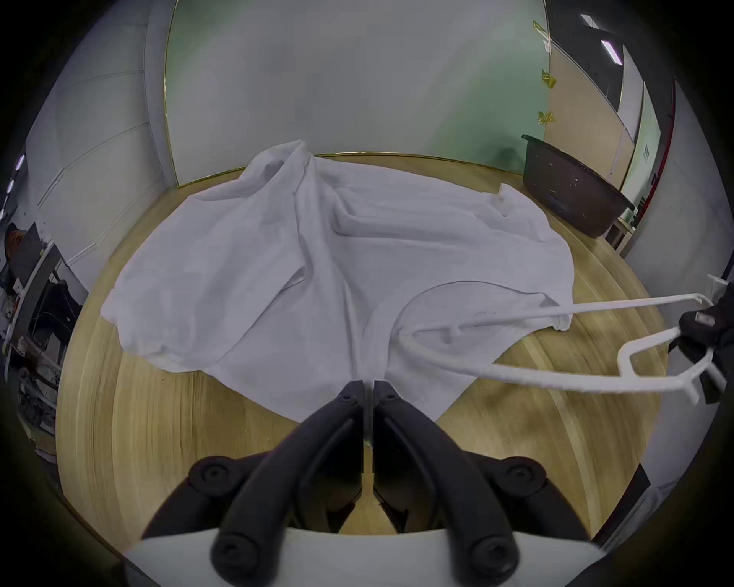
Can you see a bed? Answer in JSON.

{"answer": false}

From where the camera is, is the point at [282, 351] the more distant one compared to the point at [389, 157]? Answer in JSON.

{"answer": false}

